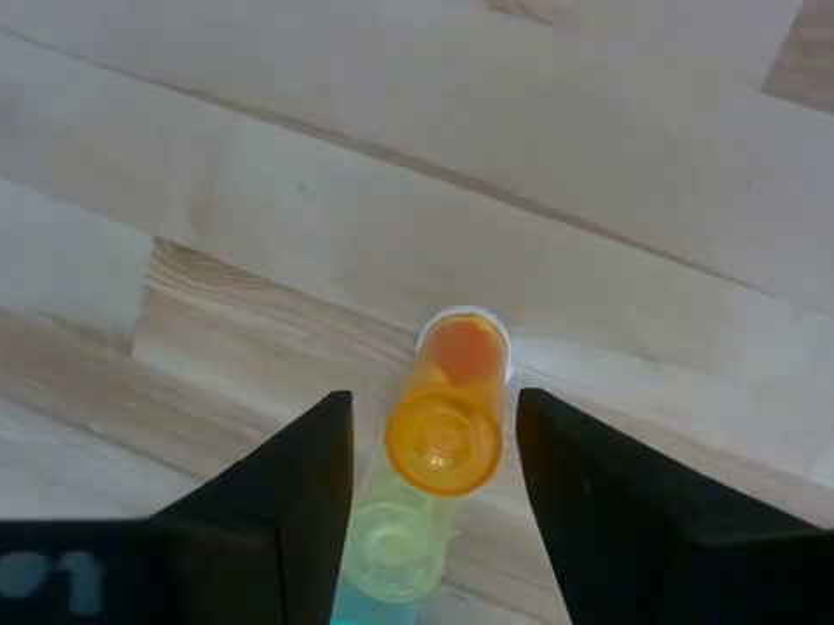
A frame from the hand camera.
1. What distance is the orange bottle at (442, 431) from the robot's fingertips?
0.6 cm
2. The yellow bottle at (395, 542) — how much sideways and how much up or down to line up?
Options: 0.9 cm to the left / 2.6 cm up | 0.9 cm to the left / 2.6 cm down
0.9 cm to the left / 2.6 cm down
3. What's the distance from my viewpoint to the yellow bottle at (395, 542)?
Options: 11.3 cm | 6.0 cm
11.3 cm
